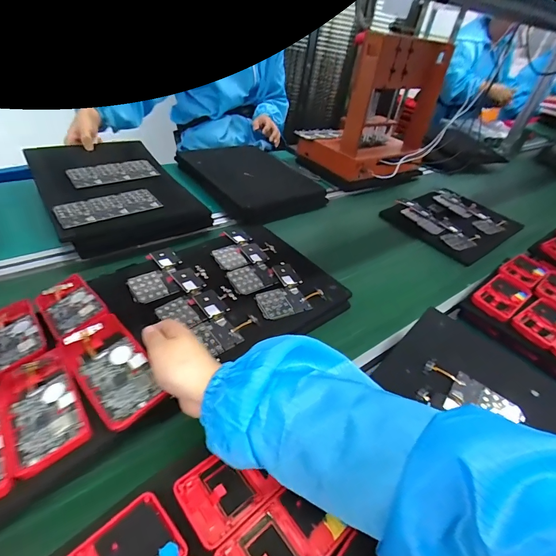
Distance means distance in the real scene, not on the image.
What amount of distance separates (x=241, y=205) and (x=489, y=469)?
2.039ft

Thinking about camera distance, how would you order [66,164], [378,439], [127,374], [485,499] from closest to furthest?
1. [485,499]
2. [378,439]
3. [127,374]
4. [66,164]

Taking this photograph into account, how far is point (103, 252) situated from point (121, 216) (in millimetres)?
69

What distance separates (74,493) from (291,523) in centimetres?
20.4

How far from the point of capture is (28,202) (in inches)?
27.19

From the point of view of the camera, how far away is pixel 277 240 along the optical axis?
2.169 ft

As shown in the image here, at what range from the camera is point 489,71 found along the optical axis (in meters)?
1.564

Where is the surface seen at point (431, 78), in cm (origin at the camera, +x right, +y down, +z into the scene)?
(43.3, -56.2, 95.3)

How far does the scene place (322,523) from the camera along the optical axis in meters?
0.299

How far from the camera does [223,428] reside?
0.270m

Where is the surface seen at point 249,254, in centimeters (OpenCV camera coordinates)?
(-5.1, -4.2, 60.4)

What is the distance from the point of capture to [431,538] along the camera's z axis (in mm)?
237

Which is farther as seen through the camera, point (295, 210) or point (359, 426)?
point (295, 210)

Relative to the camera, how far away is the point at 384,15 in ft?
4.453

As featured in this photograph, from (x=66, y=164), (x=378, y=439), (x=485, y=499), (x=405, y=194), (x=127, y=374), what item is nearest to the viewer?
(x=485, y=499)

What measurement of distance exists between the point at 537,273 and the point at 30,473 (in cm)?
84.8

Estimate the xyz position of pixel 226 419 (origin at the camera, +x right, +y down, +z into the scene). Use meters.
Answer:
(-0.041, 0.112, 0.268)

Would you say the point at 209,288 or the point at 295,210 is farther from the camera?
the point at 295,210

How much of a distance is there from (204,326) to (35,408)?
202mm

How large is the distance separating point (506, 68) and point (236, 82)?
154.3 centimetres

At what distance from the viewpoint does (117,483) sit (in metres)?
0.334

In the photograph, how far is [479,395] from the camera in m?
0.419

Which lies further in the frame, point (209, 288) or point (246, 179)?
point (246, 179)
